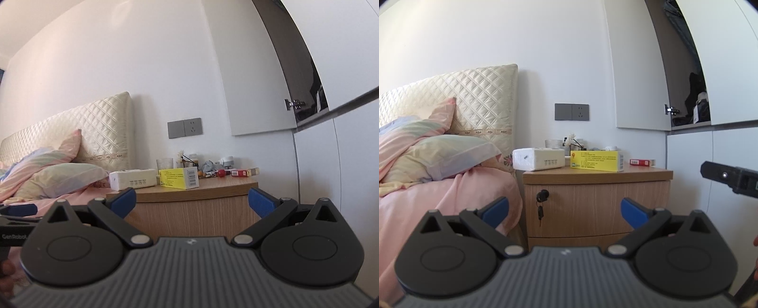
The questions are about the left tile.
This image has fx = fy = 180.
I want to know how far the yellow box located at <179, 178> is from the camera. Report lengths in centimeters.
The yellow box located at <179, 178> sits about 44 cm away.

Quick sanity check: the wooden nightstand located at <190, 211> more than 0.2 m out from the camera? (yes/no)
yes

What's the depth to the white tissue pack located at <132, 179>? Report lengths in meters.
0.50 m.

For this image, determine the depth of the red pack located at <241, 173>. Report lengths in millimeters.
Close to 528 mm.

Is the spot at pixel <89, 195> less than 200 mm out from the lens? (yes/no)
no

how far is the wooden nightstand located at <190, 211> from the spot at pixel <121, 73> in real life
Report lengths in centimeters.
That's roughly 94 cm.

